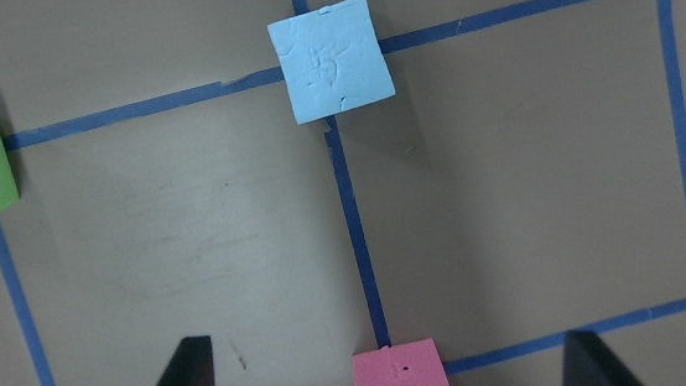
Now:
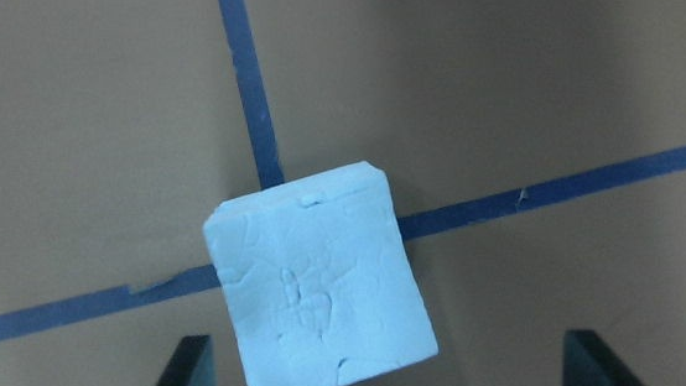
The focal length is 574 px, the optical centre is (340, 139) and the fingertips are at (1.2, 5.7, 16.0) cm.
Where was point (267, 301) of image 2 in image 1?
[302, 65]
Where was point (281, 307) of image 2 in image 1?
[310, 68]
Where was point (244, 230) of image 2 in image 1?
[289, 27]
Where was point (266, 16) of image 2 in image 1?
out of view
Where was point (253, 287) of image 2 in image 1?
[294, 57]
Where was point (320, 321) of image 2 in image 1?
[330, 76]
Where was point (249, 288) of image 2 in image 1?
[292, 58]
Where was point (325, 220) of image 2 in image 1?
[332, 21]
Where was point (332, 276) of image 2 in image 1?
[336, 52]
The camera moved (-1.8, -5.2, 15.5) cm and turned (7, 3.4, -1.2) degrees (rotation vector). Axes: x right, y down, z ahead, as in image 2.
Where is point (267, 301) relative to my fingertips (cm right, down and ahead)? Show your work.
Same point in image 1: (302, 65)
Lens distortion: small
Without the rotation = (302, 65) rotated by (-7, -3.4, 1.2) degrees = (269, 134)
Shift in y = 134 − 301 = -167 px
Pixels from centre = 134 − 139 = -5 px
Depth = (focal length × move down − pixels from centre × move ahead) / shift = (574 × (-5.2) − (-5) × 15.5) / (-167) = (-2984.8 − (-77.5)) / (-167) = -2907.3 / (-167) = 17.4 cm
Right of the camera = (x − centre x) × depth / focal length = (267 − 340) × 17.4 / 574 = -2.2 cm
Down from the camera = (y − centre y) × depth / focal length = (301 − 139) × 17.4 / 574 = 4.9 cm
From the fingertips = (right, down, depth) − fingertips = (-2.2, 4.9, 17.4) − (1.2, 5.7, 16.0) = (-3.4, -0.8, 1.4) cm
Is that point where the fingertips would close? maybe
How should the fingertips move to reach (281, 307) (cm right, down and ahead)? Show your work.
Same point in image 1: (310, 68)
Lens distortion: small
Without the rotation = (310, 68) rotated by (-7, -3.4, 1.2) degrees = (277, 137)
Shift in y = 137 − 307 = -170 px
Pixels from centre = 137 − 139 = -2 px
Depth = (focal length × move down − pixels from centre × move ahead) / shift = (574 × (-5.2) − (-2) × 15.5) / (-170) = (-2984.8 − (-31)) / (-170) = -2953.8 / (-170) = 17.4 cm
Right of the camera = (x − centre x) × depth / focal length = (281 − 340) × 17.4 / 574 = -1.8 cm
Down from the camera = (y − centre y) × depth / focal length = (307 − 139) × 17.4 / 574 = 5.1 cm
From the fingertips = (right, down, depth) − fingertips = (-1.8, 5.1, 17.4) − (1.2, 5.7, 16.0) = (-3.0, -0.6, 1.4) cm
Is that point where the fingertips would close? maybe
